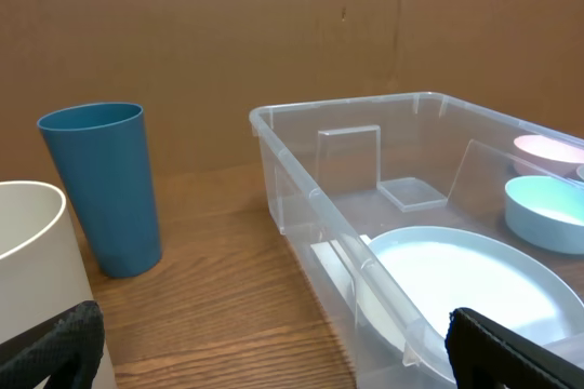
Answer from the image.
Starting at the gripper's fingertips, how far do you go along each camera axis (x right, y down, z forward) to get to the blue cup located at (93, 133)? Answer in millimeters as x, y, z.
-153, -85, 195
